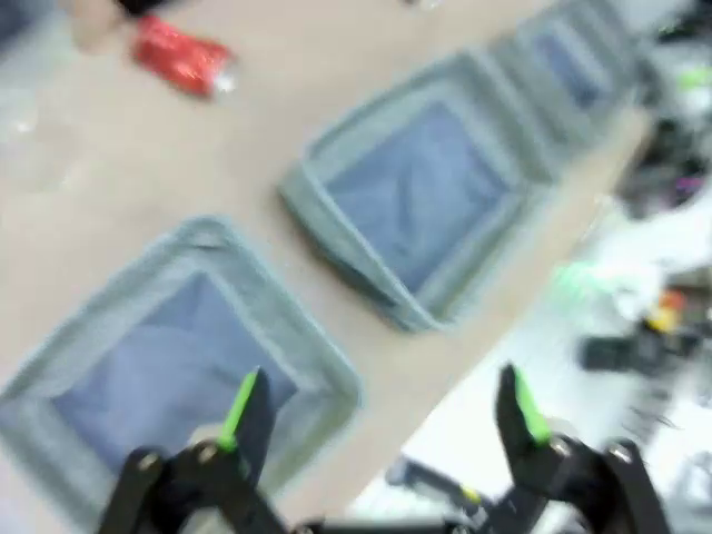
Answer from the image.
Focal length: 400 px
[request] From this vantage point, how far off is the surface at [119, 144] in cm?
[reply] approximately 35.9 cm
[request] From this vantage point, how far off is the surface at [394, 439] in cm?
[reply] approximately 41.9 cm
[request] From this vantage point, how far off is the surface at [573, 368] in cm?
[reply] approximately 71.6 cm
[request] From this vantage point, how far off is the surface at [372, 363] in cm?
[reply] approximately 42.1 cm
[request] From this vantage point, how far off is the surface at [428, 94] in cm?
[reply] approximately 47.7 cm
